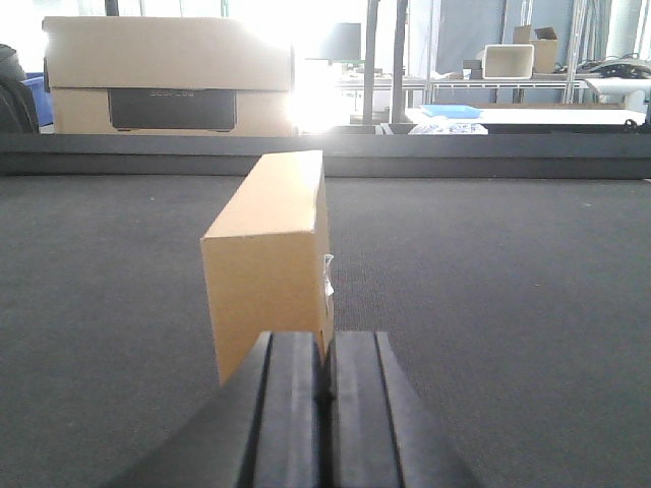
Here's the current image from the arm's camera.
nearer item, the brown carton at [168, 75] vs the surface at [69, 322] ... The surface at [69, 322]
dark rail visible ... Y
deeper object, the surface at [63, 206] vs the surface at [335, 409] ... The surface at [63, 206]
